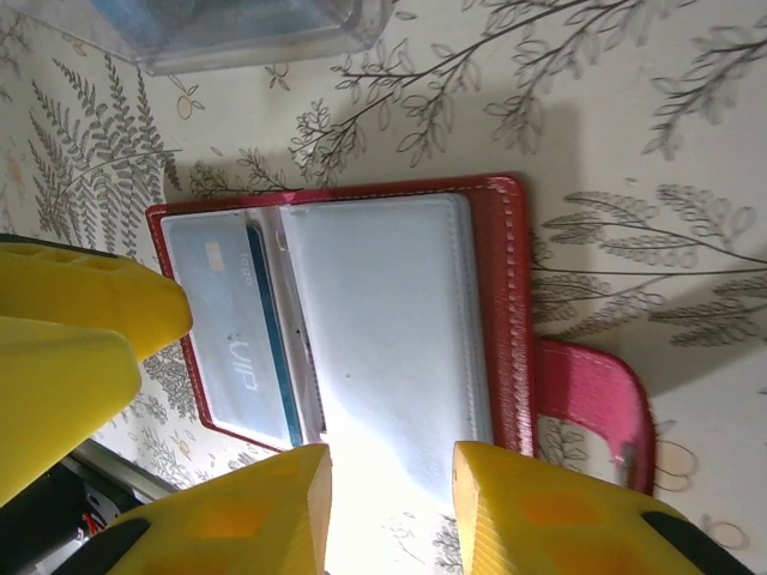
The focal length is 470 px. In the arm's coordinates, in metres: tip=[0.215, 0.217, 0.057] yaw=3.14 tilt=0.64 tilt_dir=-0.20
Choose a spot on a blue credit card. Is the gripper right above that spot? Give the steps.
Blue credit card: pixel (234, 325)
Going straight down, the gripper lands at: (476, 385)
Error right in the picture ≈ -0.098 m
Error up in the picture ≈ -0.006 m, ignoring height (the point only appears above the landing spot because of the viewpoint)
Picture right, in the arm's axes = (cos(yaw), sin(yaw)) = (cos(3.14), sin(3.14)) = (-1.000, 0.002)
Picture up, in the arm's axes = (-sin(yaw), cos(yaw)) = (-0.002, -1.000)
Move = error right * picture right + error up * picture up = -0.098 * (-1.000, 0.002) + (-0.006) * (-0.002, -1.000) = (0.098, 0.006) m
Goal = tip + move = (0.215, 0.217) + (0.098, 0.006) = (0.313, 0.223) m
Distance to move = sqrt(0.098^2 + 0.006^2) = 0.098 m
Lined up (within 0.02 m)? 0.098 >= 0.02, so no
